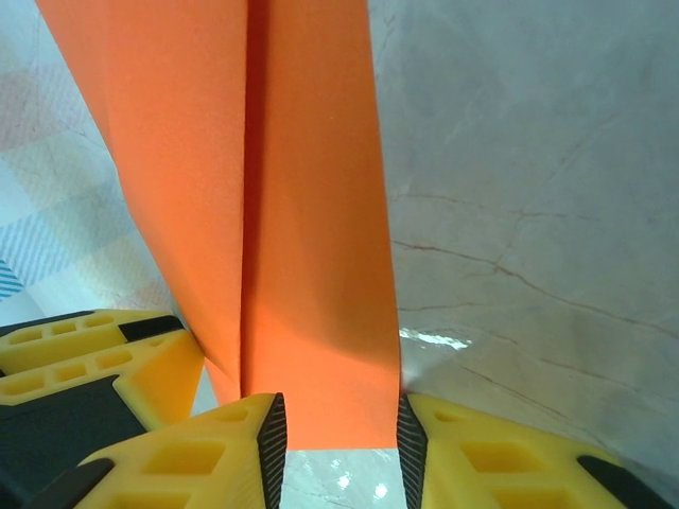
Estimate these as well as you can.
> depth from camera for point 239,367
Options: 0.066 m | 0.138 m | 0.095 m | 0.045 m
0.138 m
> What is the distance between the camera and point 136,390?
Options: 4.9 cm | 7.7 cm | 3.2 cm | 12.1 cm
12.1 cm
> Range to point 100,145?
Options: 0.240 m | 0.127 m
0.127 m
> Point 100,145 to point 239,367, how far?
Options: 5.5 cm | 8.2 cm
8.2 cm
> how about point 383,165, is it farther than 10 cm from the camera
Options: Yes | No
No
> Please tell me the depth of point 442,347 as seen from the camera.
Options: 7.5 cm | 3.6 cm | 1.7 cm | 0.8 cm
7.5 cm
